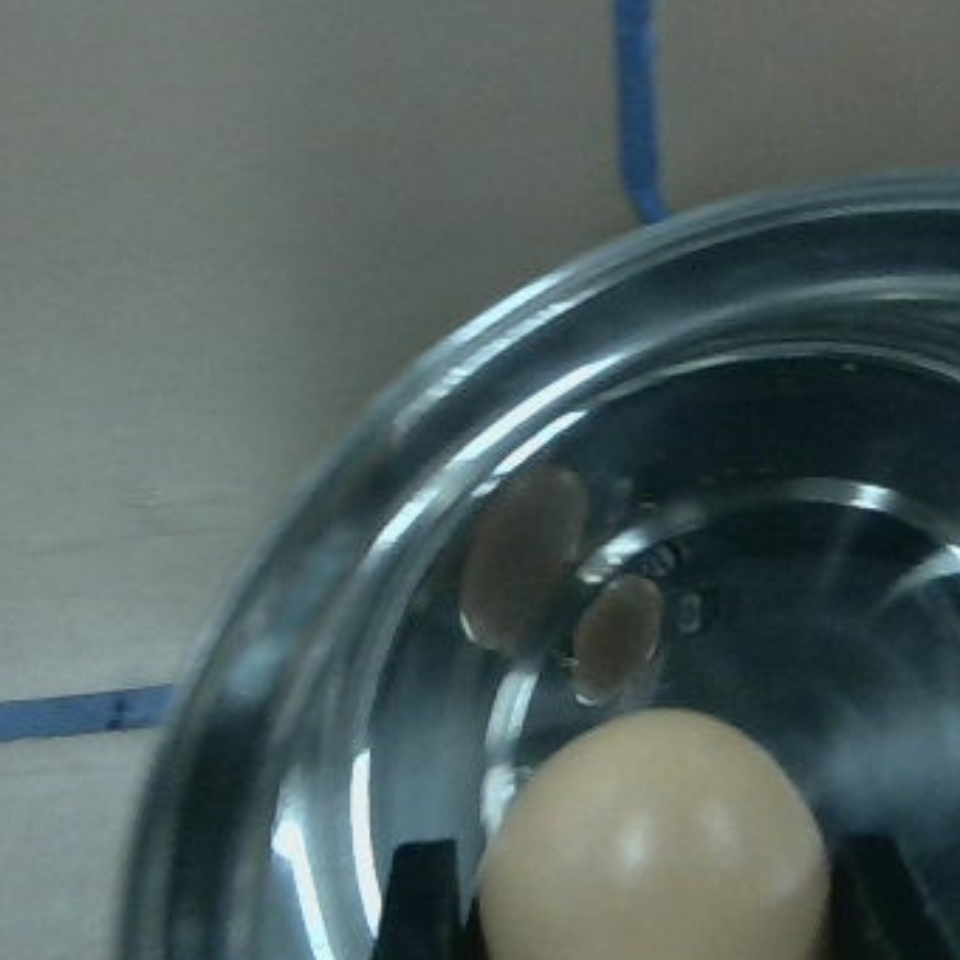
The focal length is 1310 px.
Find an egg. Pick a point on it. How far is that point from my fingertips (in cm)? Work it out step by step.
Where the fingertips would meet: pixel (642, 919), depth ≈ 16.0 cm
Egg: pixel (656, 868), depth ≈ 14.0 cm
Ahead = object depth − fingertip depth = 14.0 − 16.0 = -2.0 cm
Right of the fingertips ≈ 0.0 cm
Down from the fingertips ≈ -1.3 cm
Distance = √(ahead² + right² + down²) = √((-2.0)² + 0.0² + (-1.3)²) = 2.4 cm
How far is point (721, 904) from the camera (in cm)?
13.9
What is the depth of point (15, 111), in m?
0.292
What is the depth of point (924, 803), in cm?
26.0
